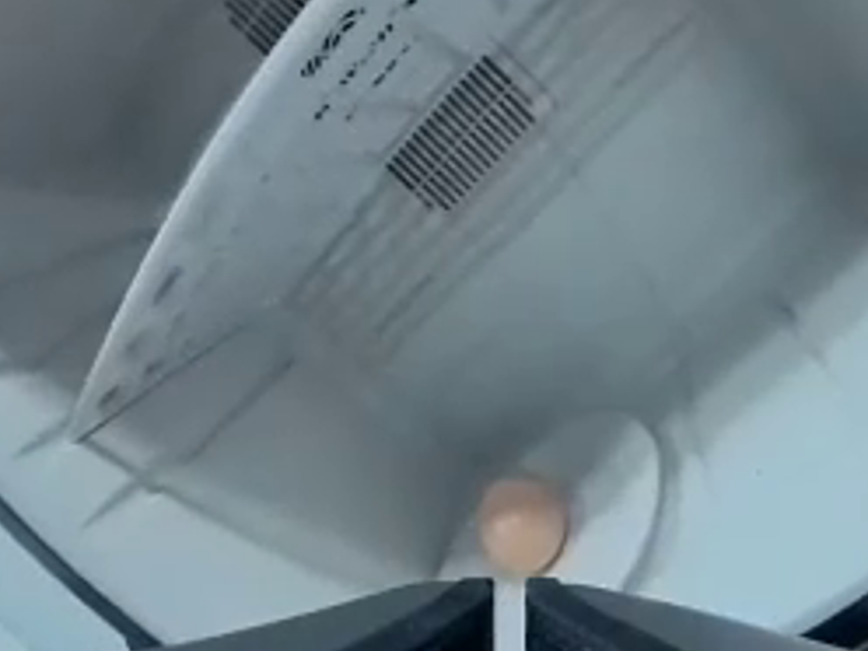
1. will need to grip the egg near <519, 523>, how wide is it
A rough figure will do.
4 cm
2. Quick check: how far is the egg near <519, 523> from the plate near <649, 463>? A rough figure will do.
6 cm
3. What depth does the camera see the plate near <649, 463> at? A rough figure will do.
22 cm
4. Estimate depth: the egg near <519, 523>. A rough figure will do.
23 cm
